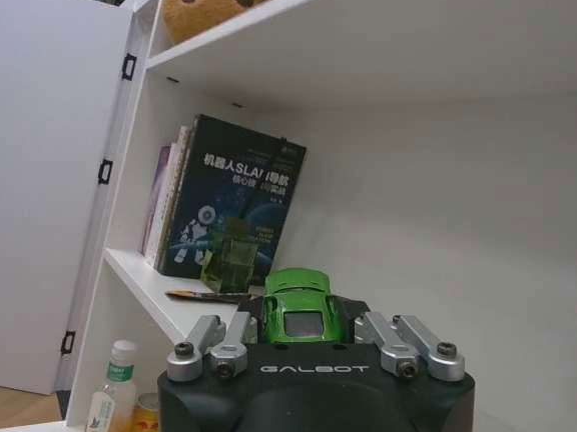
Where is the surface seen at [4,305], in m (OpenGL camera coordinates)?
(-1.416, -0.448, -1.907)

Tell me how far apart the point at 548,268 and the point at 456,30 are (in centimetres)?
23.1

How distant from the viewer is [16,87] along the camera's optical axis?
1.852 m

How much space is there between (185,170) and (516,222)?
449 mm

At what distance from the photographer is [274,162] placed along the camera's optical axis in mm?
661

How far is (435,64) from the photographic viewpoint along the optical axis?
38.5 centimetres

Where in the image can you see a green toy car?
(303, 307)

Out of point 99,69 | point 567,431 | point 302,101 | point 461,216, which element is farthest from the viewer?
point 99,69

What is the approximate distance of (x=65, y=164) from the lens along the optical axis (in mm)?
1940

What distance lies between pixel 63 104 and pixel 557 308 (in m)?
2.166

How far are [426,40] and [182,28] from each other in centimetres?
42.9

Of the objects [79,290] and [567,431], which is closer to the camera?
[567,431]

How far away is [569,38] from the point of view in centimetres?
28.9

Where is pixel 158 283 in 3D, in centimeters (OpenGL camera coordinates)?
(-18.8, -9.8, -56.1)

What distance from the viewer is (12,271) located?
6.255 ft

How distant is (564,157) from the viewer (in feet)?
1.216

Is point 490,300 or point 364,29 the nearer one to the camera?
point 364,29

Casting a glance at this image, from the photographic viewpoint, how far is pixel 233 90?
0.685 meters
